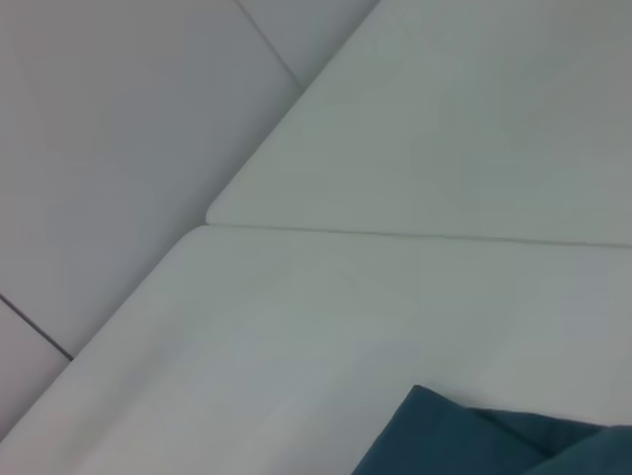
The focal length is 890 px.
the depth at pixel (557, 224)?
54.7 cm
Can you measure pixel (171, 98) to pixel (420, 171)?
30.1 cm
At what distance from the camera does pixel (332, 298) appear?
64.0 cm
From where this photo was taken, how far away is pixel (420, 171)?
69.3 cm
How far does the camera sit from pixel (171, 98)?
87.6 cm
